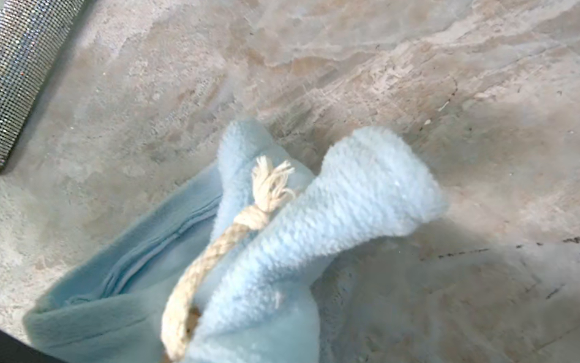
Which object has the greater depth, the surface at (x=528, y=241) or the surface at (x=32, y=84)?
surface at (x=32, y=84)
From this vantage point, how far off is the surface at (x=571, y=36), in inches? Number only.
6.2
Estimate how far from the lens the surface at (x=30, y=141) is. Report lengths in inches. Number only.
11.3
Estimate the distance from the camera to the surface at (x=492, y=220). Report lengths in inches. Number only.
5.7
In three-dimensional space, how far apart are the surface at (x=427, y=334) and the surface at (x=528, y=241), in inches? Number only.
1.7
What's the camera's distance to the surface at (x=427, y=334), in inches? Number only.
5.5
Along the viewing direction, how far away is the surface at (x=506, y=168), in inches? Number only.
5.9
